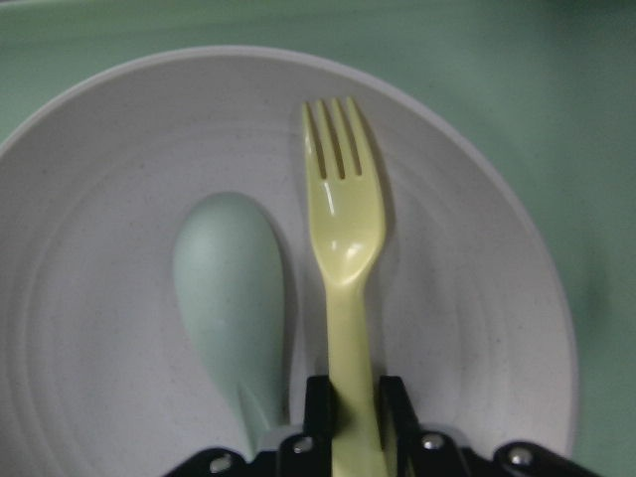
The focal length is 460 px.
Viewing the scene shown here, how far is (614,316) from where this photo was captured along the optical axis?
15.3 centimetres

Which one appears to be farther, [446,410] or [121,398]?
[121,398]

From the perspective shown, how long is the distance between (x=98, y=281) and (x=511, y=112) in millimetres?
149

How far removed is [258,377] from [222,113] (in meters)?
0.084

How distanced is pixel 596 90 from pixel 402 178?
69mm

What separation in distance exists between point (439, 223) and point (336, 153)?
39 millimetres

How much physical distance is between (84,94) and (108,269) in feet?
0.190

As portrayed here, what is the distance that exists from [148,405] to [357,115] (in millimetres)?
122

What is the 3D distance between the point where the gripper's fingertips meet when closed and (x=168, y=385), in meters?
0.066

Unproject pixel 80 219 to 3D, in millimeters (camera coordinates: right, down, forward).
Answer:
(-78, -7, 152)

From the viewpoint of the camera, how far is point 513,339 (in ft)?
0.465

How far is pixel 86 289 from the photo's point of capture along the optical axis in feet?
0.516

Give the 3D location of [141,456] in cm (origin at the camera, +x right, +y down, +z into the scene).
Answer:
(-6.3, 7.7, 16.4)

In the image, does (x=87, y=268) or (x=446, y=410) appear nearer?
(x=446, y=410)

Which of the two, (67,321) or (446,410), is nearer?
(446,410)

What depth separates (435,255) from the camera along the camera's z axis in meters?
0.148

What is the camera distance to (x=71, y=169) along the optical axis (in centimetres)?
14.4

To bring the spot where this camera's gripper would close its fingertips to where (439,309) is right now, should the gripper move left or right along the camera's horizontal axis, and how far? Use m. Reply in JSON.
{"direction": "right", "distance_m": 0.027}

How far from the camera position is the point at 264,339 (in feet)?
0.479

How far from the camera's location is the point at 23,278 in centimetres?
15.2

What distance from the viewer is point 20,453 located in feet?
0.511

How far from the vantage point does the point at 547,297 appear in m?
0.130

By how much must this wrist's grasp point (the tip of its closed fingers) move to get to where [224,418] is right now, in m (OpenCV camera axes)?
(-0.046, 0.005, 0.001)

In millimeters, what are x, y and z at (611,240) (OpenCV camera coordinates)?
(96, 0, 151)
